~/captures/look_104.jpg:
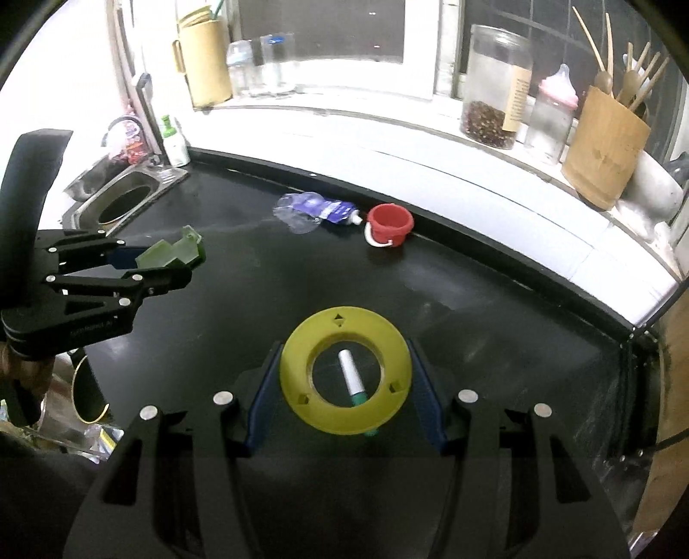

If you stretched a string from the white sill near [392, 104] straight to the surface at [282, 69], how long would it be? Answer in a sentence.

The distance of the white sill near [392, 104] from the surface at [282, 69] is about 25.8 centimetres.

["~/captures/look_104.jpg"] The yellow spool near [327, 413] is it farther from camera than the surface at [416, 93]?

No.

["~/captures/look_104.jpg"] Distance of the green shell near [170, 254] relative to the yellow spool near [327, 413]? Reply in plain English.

Straight-line distance, the yellow spool near [327, 413] to the green shell near [170, 254]: 16.2 centimetres.

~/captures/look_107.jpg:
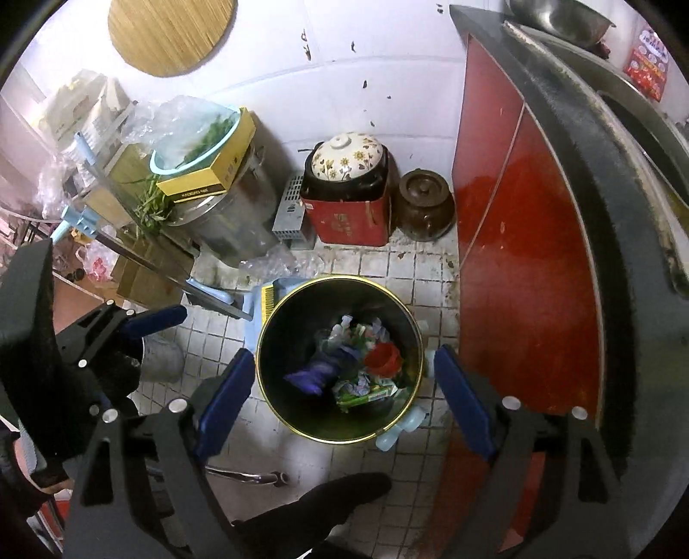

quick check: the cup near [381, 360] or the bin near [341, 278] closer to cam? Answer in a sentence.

From the camera's viewpoint, the closer of the cup near [381, 360] and the bin near [341, 278] is the bin.

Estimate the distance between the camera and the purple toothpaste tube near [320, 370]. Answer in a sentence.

The depth of the purple toothpaste tube near [320, 370] is 51.3 centimetres.

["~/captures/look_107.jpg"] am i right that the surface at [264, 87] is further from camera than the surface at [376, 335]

Yes.

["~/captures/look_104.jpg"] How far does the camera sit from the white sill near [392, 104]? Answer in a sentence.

From the lens, the white sill near [392, 104] is about 36.0 centimetres away.

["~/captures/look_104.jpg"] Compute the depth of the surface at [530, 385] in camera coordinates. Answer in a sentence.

The estimated depth of the surface at [530, 385] from the camera is 25.5 centimetres.

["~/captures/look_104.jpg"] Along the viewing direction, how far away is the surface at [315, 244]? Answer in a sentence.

The surface at [315, 244] lies at roughly 40.6 centimetres from the camera.

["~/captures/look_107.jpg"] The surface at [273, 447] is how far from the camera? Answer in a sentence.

Relative to the camera, the surface at [273, 447] sits at a depth of 75.9 centimetres.

